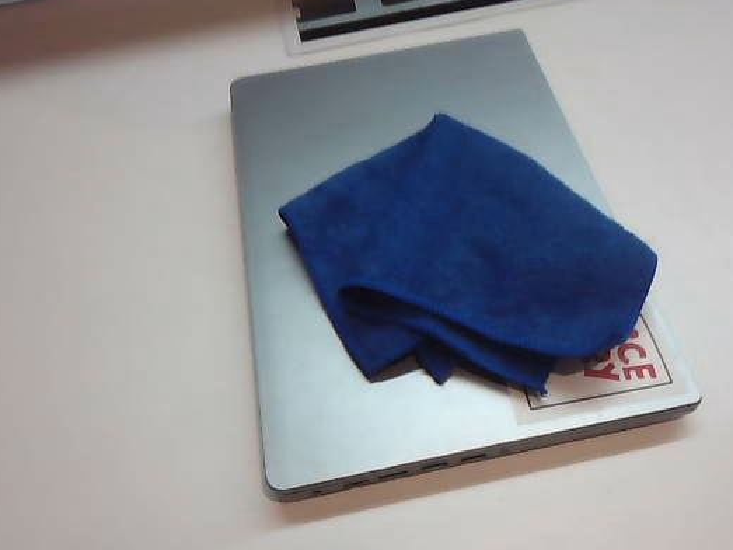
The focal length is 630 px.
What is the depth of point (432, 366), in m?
0.338
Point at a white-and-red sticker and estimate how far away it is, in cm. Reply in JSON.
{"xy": [629, 365], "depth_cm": 33.8}
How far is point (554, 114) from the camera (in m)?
0.444
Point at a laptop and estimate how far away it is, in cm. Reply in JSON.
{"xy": [309, 368], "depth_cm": 34.8}
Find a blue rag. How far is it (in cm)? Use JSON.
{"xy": [473, 254], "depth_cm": 34.6}
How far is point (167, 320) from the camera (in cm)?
39.6
